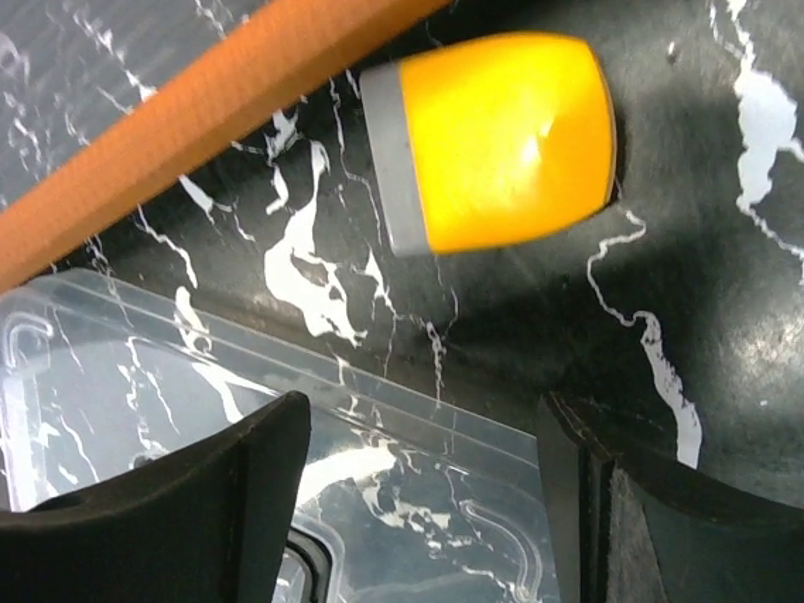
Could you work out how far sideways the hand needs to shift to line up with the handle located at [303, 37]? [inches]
1.0 left
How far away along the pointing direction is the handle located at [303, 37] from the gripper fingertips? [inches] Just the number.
1.9
